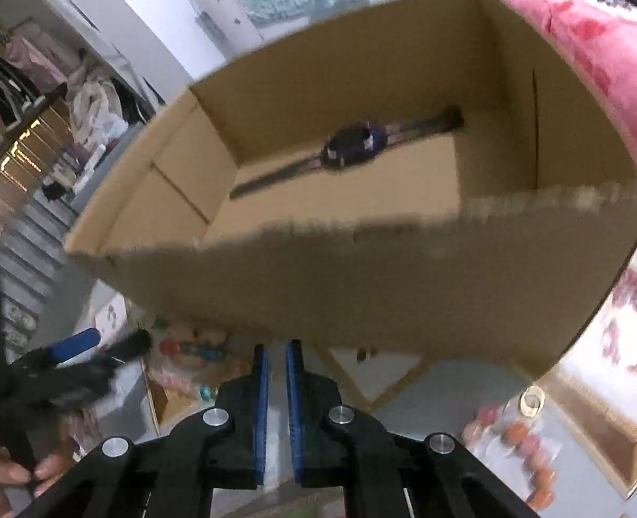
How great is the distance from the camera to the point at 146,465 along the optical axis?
5.8 centimetres

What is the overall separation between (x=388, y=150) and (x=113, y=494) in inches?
10.45

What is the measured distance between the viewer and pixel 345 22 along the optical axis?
0.206 meters

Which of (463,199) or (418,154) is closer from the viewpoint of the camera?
(463,199)

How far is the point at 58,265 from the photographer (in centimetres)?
189.8

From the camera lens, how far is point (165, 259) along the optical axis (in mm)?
126

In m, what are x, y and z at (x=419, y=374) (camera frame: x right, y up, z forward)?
(0.050, -0.055, 0.147)

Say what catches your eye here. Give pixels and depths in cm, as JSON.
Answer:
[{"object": "cardboard box", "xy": [383, 274], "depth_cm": 9.3}, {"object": "watch", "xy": [352, 144], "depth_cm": 25.5}]

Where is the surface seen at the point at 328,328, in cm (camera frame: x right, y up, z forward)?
(0.5, -3.3, 15.1)

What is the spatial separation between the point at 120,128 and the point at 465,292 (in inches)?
71.14

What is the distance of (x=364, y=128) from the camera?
0.261m

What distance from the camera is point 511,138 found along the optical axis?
0.649 ft

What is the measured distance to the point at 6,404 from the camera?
0.109 meters

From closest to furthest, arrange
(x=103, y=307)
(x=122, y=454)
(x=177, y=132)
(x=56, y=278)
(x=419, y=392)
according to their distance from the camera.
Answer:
(x=122, y=454)
(x=419, y=392)
(x=177, y=132)
(x=103, y=307)
(x=56, y=278)

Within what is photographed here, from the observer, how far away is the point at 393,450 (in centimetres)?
6.6

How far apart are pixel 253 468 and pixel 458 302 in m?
0.076

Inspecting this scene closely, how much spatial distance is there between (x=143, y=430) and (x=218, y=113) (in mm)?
303

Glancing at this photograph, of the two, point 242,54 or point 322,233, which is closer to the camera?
point 322,233
